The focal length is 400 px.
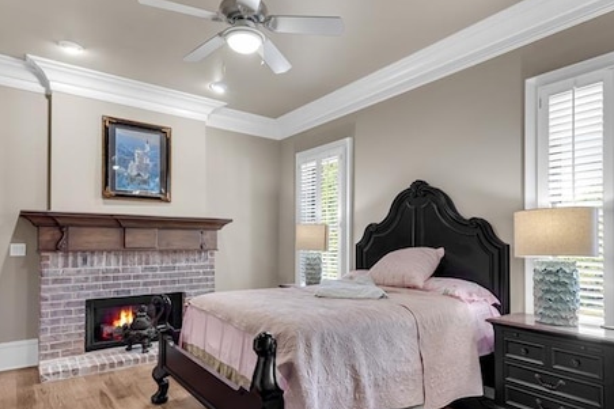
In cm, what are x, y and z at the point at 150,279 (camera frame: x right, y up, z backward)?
(-175, -84, -433)

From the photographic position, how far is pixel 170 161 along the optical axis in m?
4.70

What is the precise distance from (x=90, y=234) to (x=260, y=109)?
2591 mm

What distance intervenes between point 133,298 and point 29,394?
1333mm

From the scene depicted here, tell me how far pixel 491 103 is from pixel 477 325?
1.76m

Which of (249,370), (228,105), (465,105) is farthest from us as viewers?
(228,105)

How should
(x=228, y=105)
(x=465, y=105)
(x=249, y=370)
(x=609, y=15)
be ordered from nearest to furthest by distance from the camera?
(x=249, y=370) < (x=609, y=15) < (x=465, y=105) < (x=228, y=105)

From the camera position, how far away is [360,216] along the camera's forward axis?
14.5ft

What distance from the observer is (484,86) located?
339 centimetres

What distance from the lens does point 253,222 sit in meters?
5.58

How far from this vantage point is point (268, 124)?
5762mm

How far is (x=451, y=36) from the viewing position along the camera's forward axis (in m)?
3.45

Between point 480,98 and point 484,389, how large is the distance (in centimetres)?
227

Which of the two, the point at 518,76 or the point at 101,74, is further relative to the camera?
the point at 101,74

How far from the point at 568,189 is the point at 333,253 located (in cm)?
252

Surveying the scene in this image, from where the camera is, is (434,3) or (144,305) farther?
(144,305)

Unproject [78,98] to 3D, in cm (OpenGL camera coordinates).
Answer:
(-237, 108, -412)

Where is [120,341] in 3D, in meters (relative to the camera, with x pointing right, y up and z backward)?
(-2.00, -1.47, -4.12)

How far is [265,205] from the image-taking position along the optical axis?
18.8 ft

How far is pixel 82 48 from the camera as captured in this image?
11.8 feet

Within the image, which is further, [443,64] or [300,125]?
[300,125]

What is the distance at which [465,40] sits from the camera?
3.41 m

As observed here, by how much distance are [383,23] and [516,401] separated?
2.85 m
